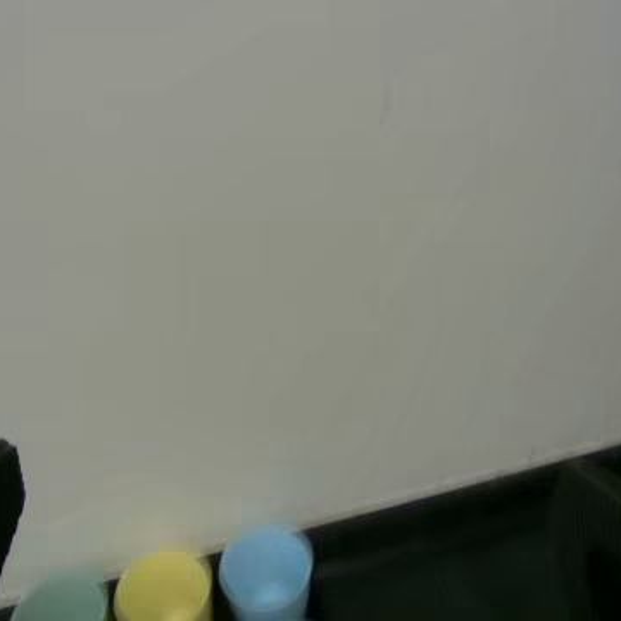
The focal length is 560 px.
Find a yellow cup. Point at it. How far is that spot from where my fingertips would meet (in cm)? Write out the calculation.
Where the fingertips would meet: at (258, 518), depth ≈ 9.6 cm
Yellow cup: at (163, 589), depth ≈ 46.9 cm
Ahead = object depth - fingertip depth = 46.9 - 9.6 = 37.3 cm
Right of the fingertips ≈ -8.0 cm
Down from the fingertips ≈ 19.8 cm
Total distance = sqrt(ahead^2 + right^2 + down^2) = sqrt(37.3^2 + (-8.0)^2 + 19.8^2) = 43.0 cm
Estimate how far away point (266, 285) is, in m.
0.406
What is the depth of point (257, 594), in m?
0.468
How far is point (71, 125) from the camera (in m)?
0.332
